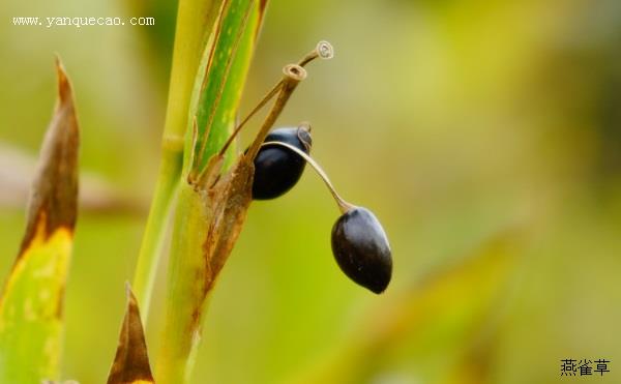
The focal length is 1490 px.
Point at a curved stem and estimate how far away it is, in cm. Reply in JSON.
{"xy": [311, 56], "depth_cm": 17.9}
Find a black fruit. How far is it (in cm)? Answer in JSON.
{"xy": [362, 248], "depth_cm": 18.6}
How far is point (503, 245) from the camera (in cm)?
25.8
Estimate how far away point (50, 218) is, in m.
0.20
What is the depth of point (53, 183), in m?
0.20
